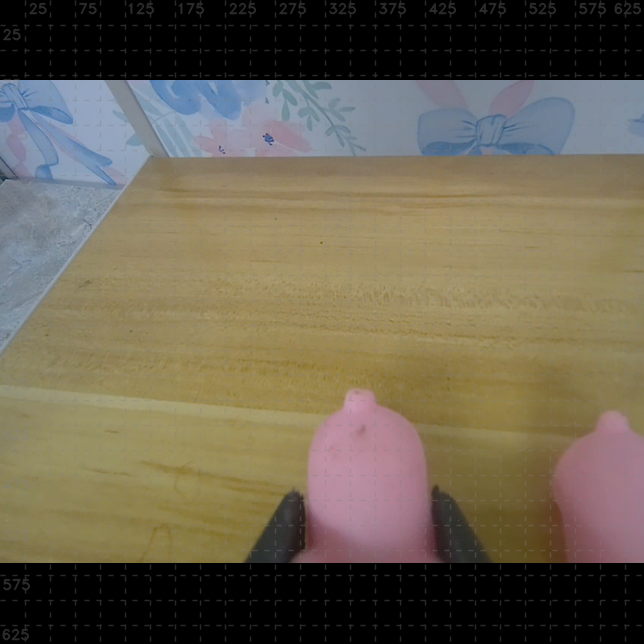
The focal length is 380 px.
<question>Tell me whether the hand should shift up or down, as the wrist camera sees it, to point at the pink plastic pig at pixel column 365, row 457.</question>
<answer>Up.</answer>
